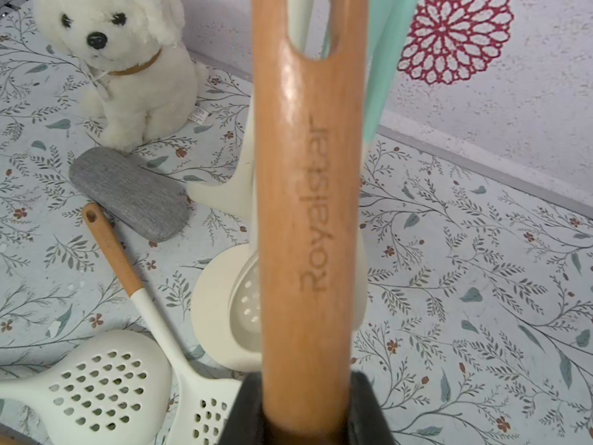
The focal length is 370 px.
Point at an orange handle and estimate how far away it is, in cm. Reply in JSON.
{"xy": [96, 220], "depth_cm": 44.2}
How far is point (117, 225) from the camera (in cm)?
46.9
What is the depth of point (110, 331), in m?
0.39
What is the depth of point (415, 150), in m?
0.61
